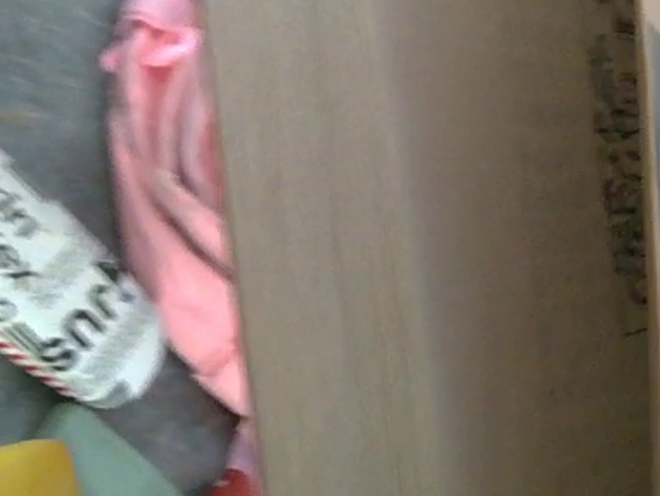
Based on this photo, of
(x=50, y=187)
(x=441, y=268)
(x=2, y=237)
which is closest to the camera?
(x=441, y=268)

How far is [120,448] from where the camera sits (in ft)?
1.034

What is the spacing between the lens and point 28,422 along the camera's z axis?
0.299 meters

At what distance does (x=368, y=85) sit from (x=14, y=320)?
0.250m

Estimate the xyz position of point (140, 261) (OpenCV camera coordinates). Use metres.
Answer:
(-0.105, 0.007, 0.389)

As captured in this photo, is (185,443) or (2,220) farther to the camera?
(185,443)

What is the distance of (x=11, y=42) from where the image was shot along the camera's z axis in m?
0.392

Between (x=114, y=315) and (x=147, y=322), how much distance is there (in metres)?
0.022

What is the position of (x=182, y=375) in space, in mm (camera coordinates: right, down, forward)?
(-83, 72, 395)

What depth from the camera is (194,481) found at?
36.7cm

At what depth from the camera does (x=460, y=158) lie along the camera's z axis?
0.245 feet

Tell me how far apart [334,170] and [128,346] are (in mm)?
269

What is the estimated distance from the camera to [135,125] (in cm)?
42.0

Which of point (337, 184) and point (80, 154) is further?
point (80, 154)

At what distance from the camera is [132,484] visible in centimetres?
31.1

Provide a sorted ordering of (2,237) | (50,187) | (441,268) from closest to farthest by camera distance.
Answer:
(441,268)
(2,237)
(50,187)

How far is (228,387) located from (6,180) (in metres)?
0.168

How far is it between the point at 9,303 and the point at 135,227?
0.119 m

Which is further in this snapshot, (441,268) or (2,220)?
(2,220)

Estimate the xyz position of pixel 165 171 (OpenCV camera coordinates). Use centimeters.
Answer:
(-9.4, -4.4, 39.7)

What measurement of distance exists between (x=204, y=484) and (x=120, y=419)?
0.064 metres

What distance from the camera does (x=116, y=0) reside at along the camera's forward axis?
0.511 meters

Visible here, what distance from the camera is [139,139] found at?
413 millimetres
